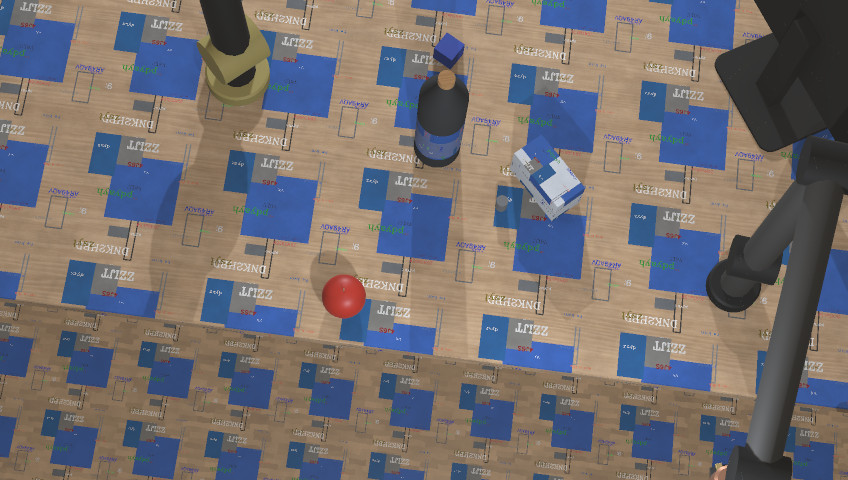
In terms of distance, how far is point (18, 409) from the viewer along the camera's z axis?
3527 mm

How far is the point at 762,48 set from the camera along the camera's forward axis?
2991 millimetres

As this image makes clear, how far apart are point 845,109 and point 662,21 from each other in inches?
17.65

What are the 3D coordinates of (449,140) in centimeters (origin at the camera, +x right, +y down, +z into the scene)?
(4.6, -18.0, 277.0)

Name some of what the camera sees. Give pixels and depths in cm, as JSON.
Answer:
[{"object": "cube", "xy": [448, 51], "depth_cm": 292.3}, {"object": "box", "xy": [547, 177], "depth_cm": 281.0}]

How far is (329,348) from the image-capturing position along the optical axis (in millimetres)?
3606

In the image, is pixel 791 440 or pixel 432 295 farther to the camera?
pixel 791 440

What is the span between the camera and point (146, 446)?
3.514 metres

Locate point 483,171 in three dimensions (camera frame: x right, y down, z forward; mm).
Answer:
(112, -129, 2894)

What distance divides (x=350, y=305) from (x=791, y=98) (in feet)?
3.128

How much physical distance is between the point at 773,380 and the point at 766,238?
35.7cm

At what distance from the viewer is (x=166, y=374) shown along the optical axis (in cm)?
356.9

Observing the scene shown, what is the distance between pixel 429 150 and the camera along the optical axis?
281.9 centimetres

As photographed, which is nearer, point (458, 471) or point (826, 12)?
point (826, 12)

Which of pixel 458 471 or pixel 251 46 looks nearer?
pixel 251 46

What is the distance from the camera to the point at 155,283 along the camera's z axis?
2.796 meters

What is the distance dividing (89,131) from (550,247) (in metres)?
0.891

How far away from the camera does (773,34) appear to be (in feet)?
9.849
